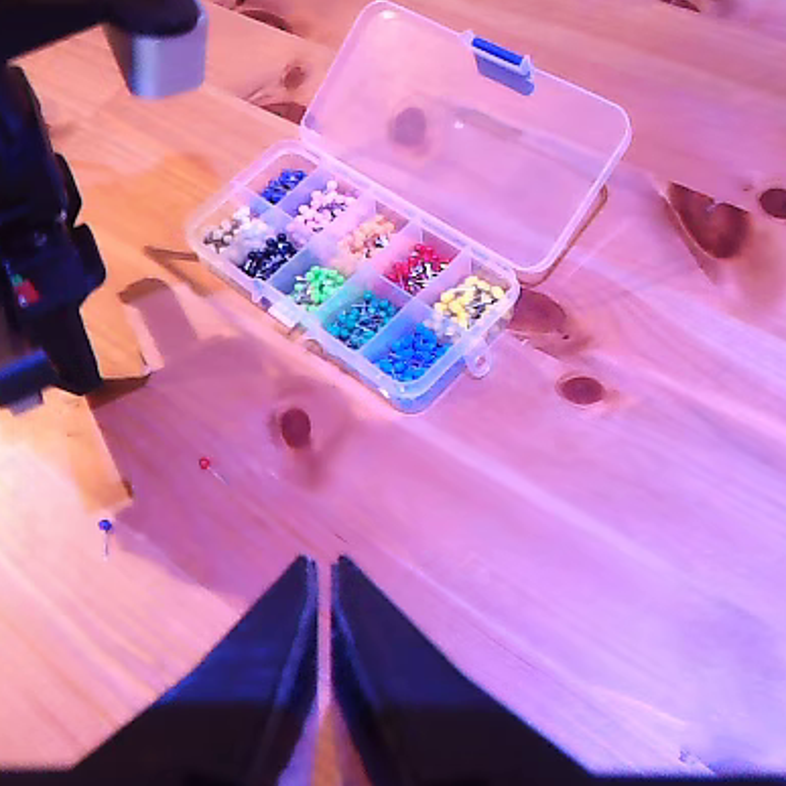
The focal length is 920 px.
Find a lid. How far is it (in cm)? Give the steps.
Location: (504, 149)
Edges: (333, 62), (592, 202)
Apparent span = sqrt((592 - 333)^2 + (202 - 62)^2) = 294 px
True span: about 12.2 cm
Depth = focal length * true span / apparent span = 920 * 12.2 / 294 = 38.2 cm
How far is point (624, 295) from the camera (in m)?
0.337
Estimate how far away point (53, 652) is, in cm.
30.6
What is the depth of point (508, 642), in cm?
28.1
